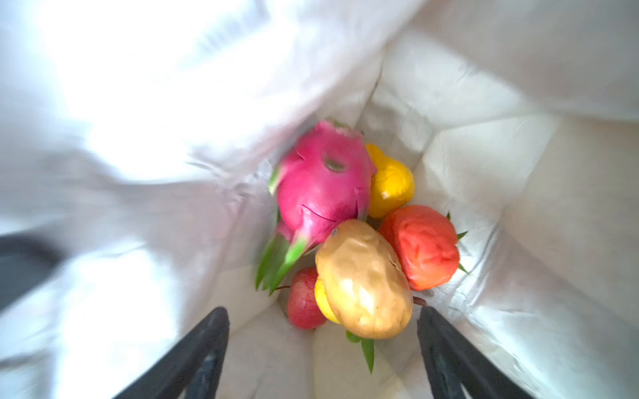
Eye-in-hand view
Which of the tan fruit at x=362, y=279 or the yellow citrus sits with a smaller gap to the image's upper border?
The yellow citrus.
After a left-right mirror of this image, would the red-orange crinkled fruit at x=421, y=245 sit in the left or right half?
Left.
If the photo is rotated 90 degrees clockwise, which ends up farther left: the yellow citrus or the red-orange crinkled fruit at x=421, y=245?
The red-orange crinkled fruit.
To set a sponge in the same half of the image as the red-orange crinkled fruit at x=421, y=245, should the robot put it in the left or right half?
Right.
To drag a selection box from the center of the dragon fruit at x=321, y=183 to the center of the red-orange crinkled fruit at x=421, y=245 in top-origin pixel coordinates, would the y displacement be positive or negative?
Positive.
If a rail moved the gripper sideways until it reached the yellow citrus, would it carry the gripper left or right in the camera image?
Right.
